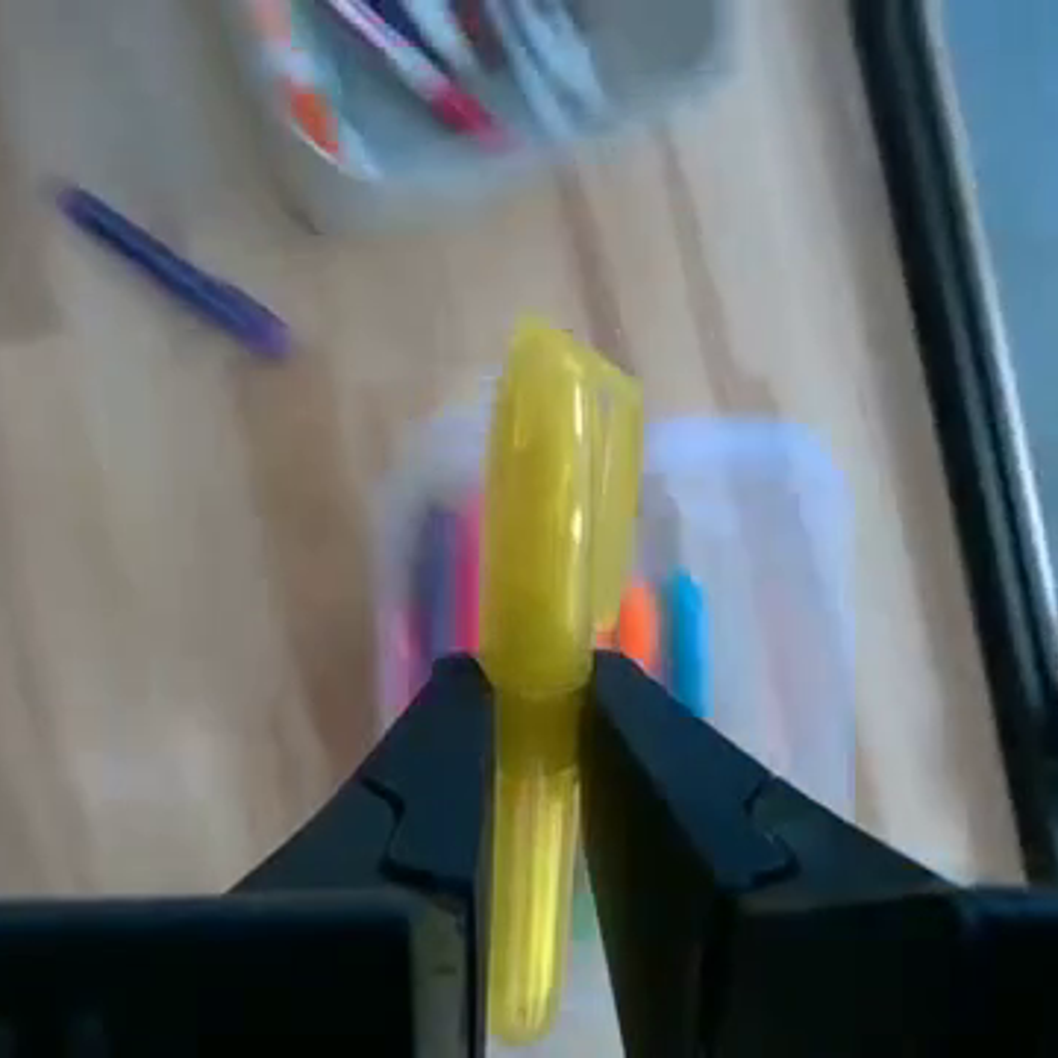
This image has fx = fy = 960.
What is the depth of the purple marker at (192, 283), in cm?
30.6
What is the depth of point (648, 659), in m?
0.352
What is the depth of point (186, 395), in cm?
32.0
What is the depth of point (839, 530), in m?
0.377
